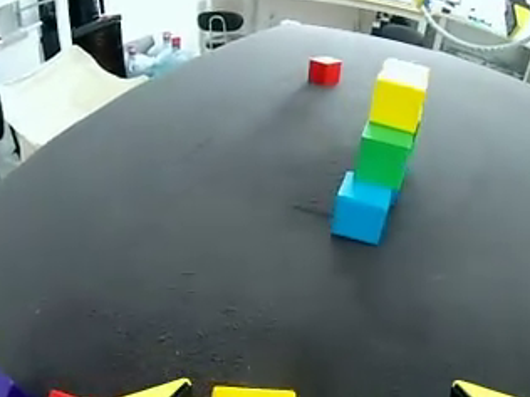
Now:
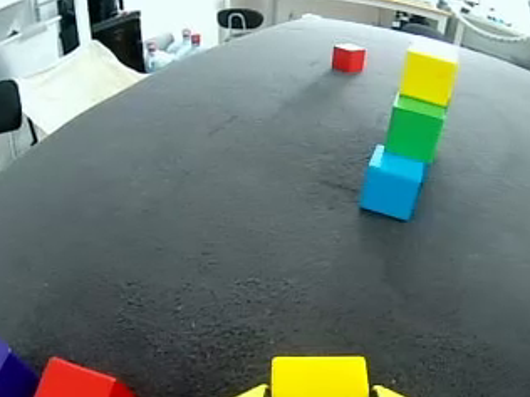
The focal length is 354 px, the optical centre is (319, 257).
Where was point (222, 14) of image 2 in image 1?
[202, 17]
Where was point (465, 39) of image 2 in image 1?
[444, 43]
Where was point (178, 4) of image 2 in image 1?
[160, 5]
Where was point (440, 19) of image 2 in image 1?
[420, 20]
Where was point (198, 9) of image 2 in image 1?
[180, 11]
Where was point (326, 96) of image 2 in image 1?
[301, 113]
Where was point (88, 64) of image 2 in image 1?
[68, 70]
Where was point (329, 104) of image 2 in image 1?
[304, 122]
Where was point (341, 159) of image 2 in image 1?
[314, 183]
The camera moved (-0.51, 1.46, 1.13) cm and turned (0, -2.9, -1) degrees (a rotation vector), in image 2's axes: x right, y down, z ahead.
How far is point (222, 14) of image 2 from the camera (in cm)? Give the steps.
Same point in image 1: (202, 17)
Lens distortion: too large to triangulate
Depth by eye ~ 176.6 cm
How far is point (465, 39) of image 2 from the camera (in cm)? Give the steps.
Same point in image 1: (444, 43)
Lens distortion: too large to triangulate
Depth by eye ~ 230.4 cm
